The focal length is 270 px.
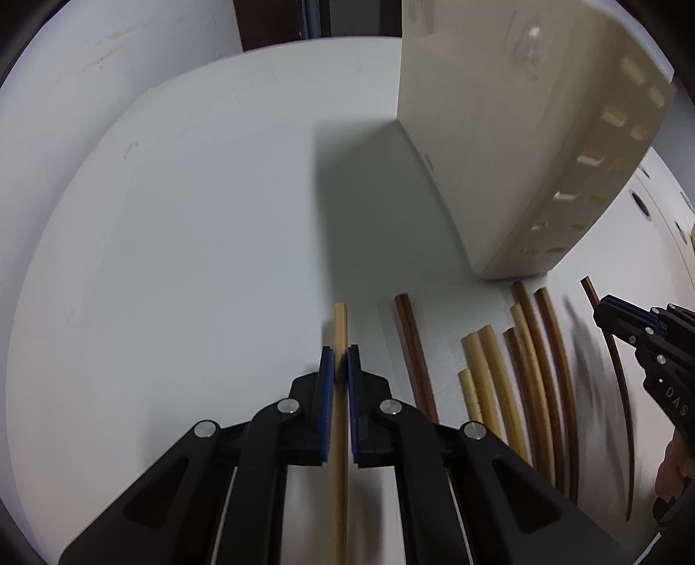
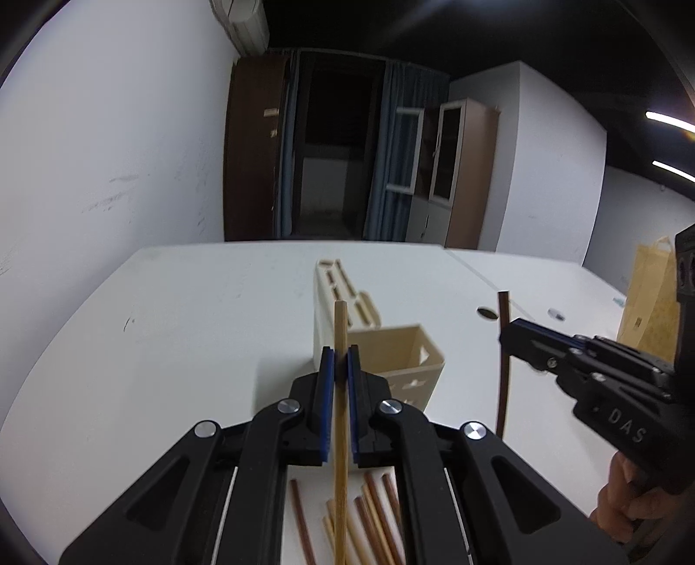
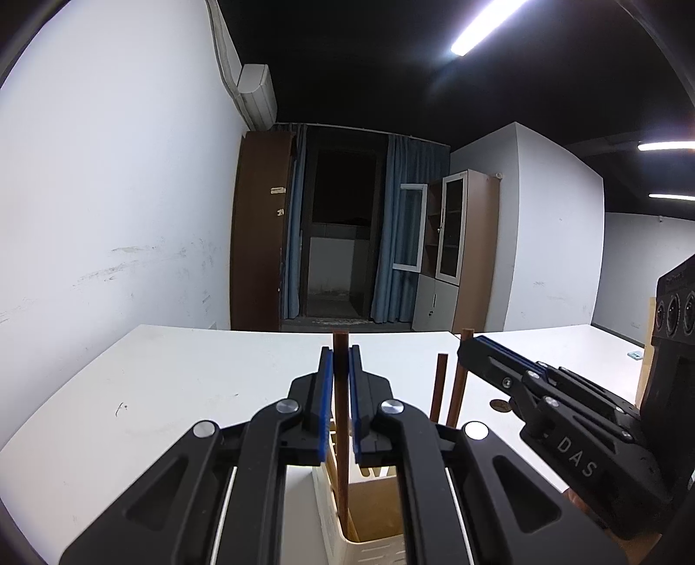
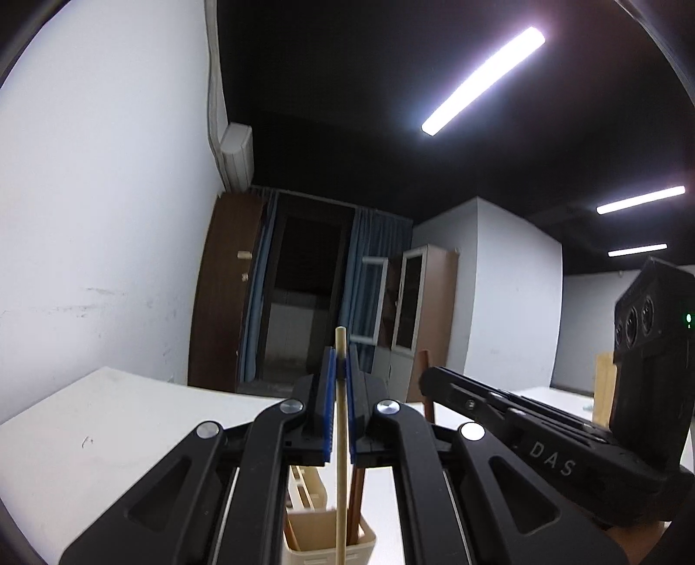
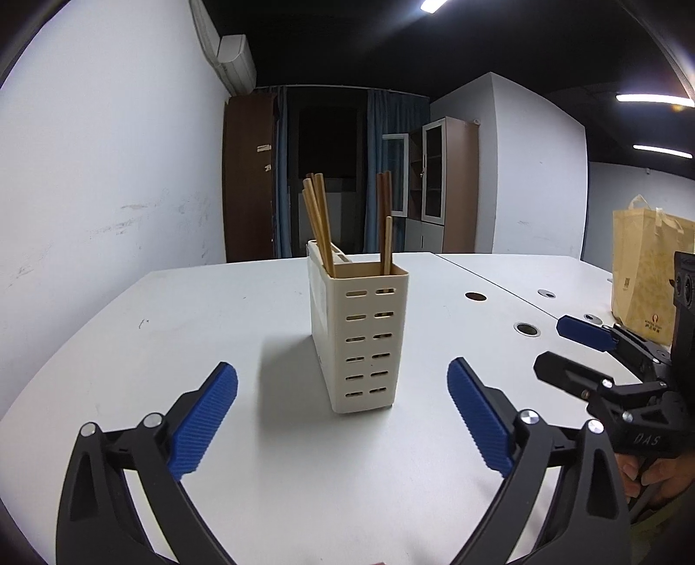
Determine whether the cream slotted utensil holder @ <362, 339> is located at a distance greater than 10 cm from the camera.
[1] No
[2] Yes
2
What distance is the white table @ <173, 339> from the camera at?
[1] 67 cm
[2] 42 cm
2
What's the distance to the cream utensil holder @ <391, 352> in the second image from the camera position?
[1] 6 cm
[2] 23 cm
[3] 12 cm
2
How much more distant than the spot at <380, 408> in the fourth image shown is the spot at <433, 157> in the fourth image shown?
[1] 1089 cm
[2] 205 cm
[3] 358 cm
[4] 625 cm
2
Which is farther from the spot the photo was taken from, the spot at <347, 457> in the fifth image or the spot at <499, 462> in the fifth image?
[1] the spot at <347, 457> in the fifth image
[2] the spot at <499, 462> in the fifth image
1
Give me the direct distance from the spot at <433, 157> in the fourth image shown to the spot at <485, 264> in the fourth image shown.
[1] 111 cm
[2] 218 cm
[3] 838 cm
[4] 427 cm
1
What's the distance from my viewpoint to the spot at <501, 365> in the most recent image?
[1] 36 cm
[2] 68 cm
1
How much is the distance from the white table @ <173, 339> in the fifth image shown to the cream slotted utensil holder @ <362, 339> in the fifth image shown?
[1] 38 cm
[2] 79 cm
1
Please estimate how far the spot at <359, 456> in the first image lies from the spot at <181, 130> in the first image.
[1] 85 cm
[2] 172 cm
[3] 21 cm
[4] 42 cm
4
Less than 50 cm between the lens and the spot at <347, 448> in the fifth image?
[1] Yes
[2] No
1
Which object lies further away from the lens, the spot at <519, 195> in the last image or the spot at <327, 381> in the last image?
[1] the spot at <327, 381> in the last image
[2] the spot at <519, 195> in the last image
2
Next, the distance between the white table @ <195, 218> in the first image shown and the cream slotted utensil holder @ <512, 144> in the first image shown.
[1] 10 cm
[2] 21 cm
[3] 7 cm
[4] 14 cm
2
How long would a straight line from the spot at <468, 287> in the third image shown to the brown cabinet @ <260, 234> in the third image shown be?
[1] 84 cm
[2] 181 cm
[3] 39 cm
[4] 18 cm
2
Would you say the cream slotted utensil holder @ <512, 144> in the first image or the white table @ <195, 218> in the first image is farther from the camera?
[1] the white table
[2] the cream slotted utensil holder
1
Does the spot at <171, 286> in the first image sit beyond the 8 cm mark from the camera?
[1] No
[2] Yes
2
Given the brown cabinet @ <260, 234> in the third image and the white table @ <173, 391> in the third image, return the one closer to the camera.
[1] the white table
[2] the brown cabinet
1
